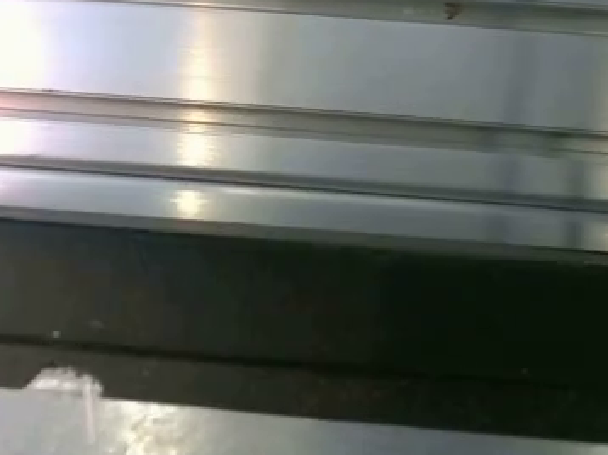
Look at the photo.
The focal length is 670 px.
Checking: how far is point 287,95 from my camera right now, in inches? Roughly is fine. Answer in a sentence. The camera is separated from point 287,95 by 9 inches.
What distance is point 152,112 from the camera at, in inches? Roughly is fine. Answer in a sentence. Along the camera's viewing axis, point 152,112 is 9 inches out.
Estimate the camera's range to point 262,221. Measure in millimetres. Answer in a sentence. The distance from the camera to point 262,221 is 226 millimetres.
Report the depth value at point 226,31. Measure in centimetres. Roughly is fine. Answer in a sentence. From the viewpoint of this photo, point 226,31 is 23 centimetres away.
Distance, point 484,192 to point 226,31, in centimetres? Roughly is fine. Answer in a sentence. The segment joining point 484,192 and point 226,31 has a length of 10 centimetres.
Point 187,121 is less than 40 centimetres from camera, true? yep
